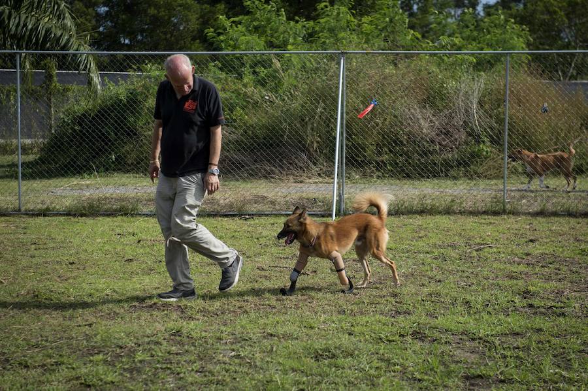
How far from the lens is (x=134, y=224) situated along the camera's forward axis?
9.05 m

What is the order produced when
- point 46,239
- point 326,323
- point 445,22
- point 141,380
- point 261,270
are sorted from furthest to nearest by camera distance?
1. point 445,22
2. point 46,239
3. point 261,270
4. point 326,323
5. point 141,380

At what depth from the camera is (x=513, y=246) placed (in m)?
7.58

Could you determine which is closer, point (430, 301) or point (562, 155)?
point (430, 301)

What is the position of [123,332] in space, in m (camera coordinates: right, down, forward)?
(-1.20, 0.96, 4.49)

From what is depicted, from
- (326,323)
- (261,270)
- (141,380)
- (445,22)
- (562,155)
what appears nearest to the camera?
(141,380)

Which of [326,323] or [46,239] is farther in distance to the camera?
[46,239]

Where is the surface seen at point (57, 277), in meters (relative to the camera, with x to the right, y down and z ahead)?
(-2.27, 0.79, 6.14)

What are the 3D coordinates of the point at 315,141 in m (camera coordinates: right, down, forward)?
(0.41, -1.04, 12.31)

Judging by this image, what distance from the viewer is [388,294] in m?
5.60

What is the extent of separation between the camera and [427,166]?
12562 millimetres

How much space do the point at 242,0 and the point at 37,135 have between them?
849 inches

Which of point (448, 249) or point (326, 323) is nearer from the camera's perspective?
point (326, 323)

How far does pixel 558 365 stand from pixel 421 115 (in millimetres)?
9029

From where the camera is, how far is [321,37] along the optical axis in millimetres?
18484

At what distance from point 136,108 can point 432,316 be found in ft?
31.4

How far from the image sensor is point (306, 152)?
12438 millimetres

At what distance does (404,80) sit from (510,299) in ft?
25.6

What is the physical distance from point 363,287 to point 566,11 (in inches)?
1411

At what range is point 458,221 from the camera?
9250mm

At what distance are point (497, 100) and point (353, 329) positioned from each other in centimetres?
990

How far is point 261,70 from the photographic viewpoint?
12.6 m

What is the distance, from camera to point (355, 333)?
4.50 m
